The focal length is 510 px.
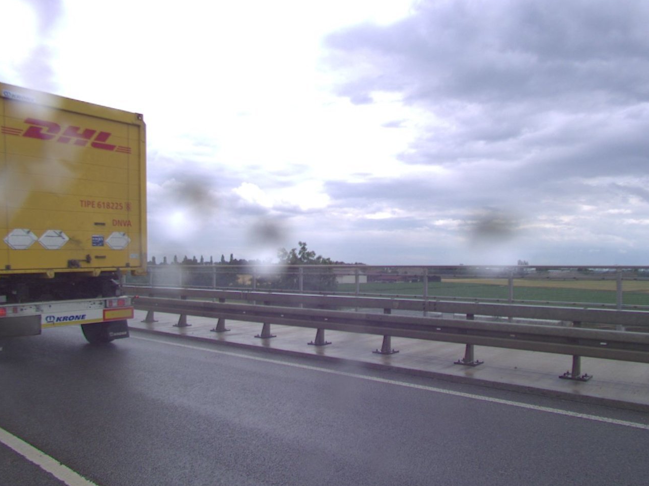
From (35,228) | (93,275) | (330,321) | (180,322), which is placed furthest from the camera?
(330,321)

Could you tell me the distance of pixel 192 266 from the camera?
23.8ft

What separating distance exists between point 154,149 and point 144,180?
465 mm

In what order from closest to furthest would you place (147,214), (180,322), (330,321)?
(147,214)
(180,322)
(330,321)

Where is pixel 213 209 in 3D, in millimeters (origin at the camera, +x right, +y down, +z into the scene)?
(-1644, -483, 7454)

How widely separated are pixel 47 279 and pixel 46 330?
23.6 inches

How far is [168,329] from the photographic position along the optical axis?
7090 millimetres

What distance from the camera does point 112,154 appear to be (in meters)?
6.18

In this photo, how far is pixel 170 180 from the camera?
6.88 metres

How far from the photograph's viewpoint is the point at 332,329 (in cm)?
802

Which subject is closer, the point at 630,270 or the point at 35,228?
the point at 35,228

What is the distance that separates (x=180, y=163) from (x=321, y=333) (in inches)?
140

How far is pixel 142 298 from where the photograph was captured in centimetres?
689

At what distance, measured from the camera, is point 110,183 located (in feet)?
20.3

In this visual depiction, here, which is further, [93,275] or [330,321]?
[330,321]

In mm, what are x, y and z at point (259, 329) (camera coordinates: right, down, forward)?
(-1358, 1768, 10495)

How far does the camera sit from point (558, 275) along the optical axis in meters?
9.30

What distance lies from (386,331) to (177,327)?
303 cm

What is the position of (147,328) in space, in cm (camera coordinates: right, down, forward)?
(-241, 114, 682)

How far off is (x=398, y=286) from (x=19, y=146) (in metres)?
13.2

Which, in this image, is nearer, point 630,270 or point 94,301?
point 94,301

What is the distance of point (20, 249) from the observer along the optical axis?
19.1 feet

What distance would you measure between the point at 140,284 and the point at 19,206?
1.80 metres
